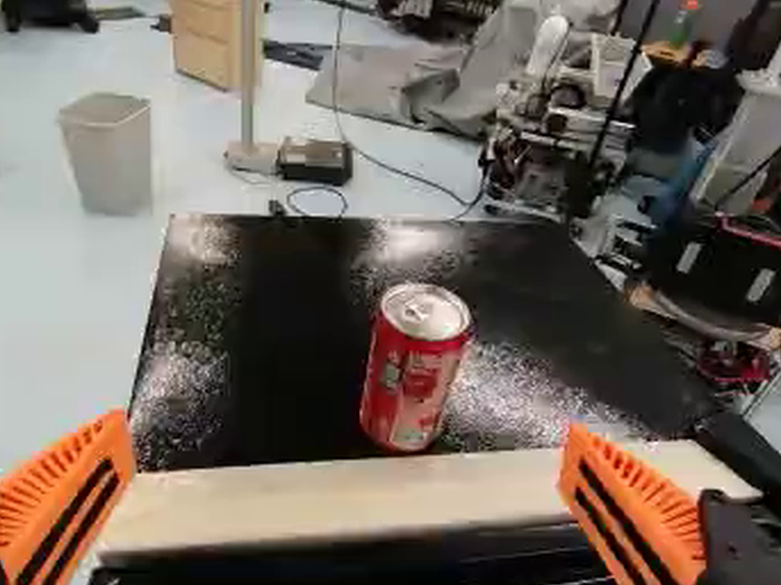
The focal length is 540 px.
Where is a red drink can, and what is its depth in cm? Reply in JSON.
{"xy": [415, 365], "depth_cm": 32.5}
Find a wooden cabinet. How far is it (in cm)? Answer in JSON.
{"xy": [210, 35], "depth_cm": 328.3}
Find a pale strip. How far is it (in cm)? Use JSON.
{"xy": [335, 508], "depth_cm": 33.7}
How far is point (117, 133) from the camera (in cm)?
190.4
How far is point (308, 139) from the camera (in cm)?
271.1
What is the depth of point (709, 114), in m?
2.487
